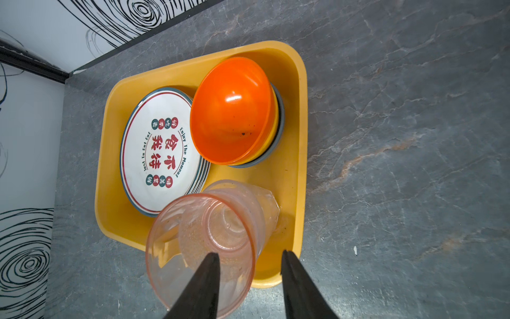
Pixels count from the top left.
Would the gripper still be short of the stacked bowls at (x=232, y=116) after advancing 400 millimeters in the direction it points?

No

Would you need to slide right to line up with the stacked bowls at (x=232, y=116)?

No

How far should you strafe to line up with the plastic bin at (x=301, y=138)?

53 millimeters to the right

